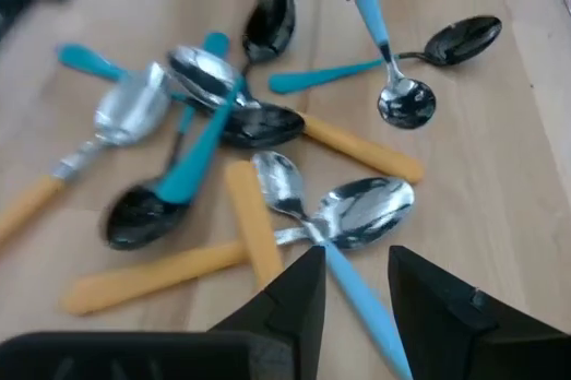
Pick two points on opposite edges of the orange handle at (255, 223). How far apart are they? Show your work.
Real size ~ 1.7 cm
Opposite edges: (239, 228), (270, 219)
Apparent size = sqrt((270 - 239)**2 + (228 - 219)**2) = 32 px
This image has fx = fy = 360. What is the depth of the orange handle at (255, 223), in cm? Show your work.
Depth = focal length * real size / apparent size = 360 * 1.7 / 32 = 19.1 cm
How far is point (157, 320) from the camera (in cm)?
17.9
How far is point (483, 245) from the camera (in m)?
0.219
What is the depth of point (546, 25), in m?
0.342
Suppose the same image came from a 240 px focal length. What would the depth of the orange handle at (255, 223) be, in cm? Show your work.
Depth = focal length * real size / apparent size = 240 * 1.7 / 32 = 12.8 cm
